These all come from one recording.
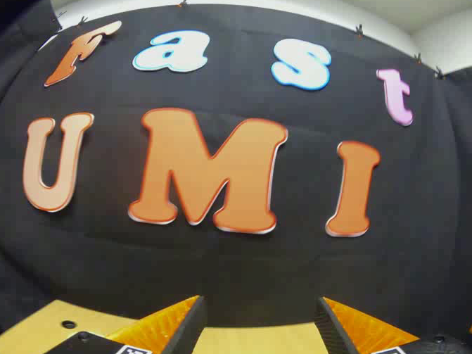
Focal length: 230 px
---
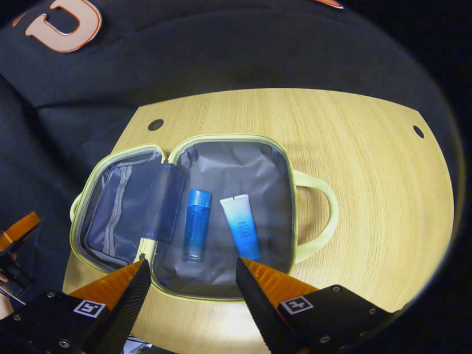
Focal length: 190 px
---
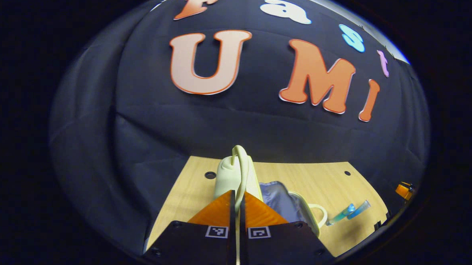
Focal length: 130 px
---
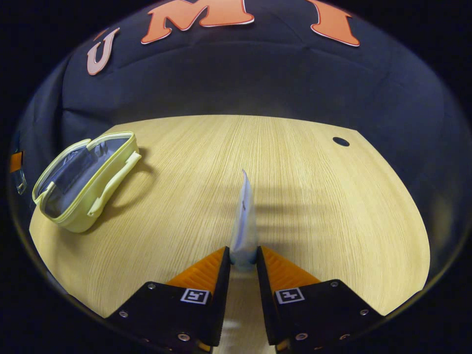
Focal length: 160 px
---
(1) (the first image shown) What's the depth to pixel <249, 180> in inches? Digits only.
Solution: 22.3
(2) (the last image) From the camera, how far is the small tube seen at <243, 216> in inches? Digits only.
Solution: 5.1
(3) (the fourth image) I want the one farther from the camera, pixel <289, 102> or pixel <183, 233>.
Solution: pixel <289, 102>
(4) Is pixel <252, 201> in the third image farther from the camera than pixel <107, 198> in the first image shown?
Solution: no
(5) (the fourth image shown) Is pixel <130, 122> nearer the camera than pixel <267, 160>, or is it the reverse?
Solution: pixel <267, 160>
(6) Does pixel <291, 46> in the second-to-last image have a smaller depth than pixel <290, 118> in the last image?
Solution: yes
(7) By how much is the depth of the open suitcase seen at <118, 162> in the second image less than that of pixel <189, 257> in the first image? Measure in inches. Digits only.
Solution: 6.8
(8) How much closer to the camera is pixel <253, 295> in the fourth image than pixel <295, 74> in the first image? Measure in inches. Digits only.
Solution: 18.1
